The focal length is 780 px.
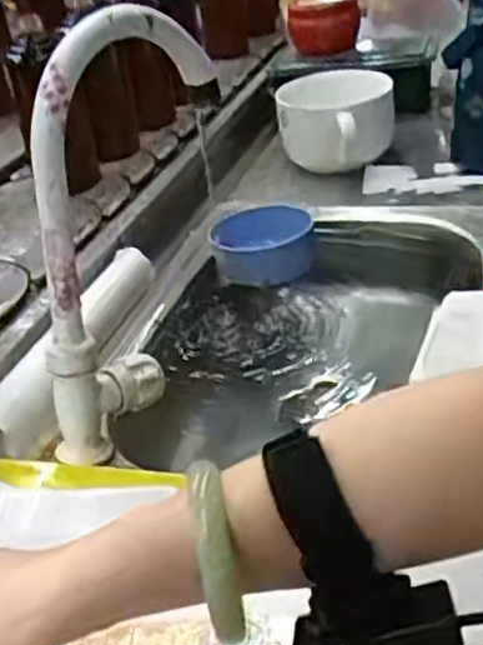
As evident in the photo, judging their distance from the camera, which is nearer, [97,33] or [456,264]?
[97,33]

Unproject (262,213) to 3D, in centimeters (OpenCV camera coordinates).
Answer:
(2.4, -12.0, 86.6)

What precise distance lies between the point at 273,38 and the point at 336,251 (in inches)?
32.11

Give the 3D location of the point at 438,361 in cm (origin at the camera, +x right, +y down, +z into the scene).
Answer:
(15.5, 3.1, 60.9)

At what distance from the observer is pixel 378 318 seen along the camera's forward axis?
29.78 inches

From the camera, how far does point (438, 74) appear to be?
1.091m

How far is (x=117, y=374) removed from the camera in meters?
0.578

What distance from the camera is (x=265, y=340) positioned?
0.724 meters

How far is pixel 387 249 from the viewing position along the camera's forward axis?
0.850m

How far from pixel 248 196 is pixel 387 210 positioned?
0.723ft

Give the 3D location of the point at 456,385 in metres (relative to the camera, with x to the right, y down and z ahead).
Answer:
(0.085, 0.025, 0.307)

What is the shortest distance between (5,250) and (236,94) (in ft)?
1.774

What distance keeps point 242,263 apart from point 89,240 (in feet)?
0.564

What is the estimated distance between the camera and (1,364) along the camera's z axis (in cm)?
64.0

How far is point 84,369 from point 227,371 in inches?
7.16

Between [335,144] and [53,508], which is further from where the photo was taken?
[335,144]

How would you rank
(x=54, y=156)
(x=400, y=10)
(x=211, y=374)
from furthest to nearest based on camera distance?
(x=400, y=10) → (x=211, y=374) → (x=54, y=156)

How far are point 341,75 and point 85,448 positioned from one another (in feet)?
2.207

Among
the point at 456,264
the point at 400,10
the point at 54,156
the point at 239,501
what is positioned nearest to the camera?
the point at 239,501

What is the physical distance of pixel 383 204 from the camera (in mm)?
897

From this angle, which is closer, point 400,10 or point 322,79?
point 322,79

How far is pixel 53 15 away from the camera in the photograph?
49.44 inches

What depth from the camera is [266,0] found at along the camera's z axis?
1.411 meters
